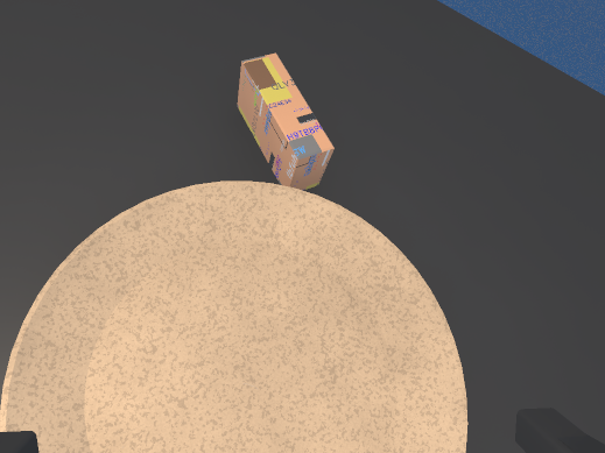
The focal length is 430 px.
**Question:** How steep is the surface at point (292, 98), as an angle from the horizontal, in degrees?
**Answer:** 0

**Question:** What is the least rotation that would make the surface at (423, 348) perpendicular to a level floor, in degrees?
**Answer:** 56

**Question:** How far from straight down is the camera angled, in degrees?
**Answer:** 30

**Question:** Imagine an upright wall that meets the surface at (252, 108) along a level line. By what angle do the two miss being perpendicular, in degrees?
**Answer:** 90

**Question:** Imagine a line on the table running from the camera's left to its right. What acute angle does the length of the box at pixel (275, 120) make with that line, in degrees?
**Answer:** 62

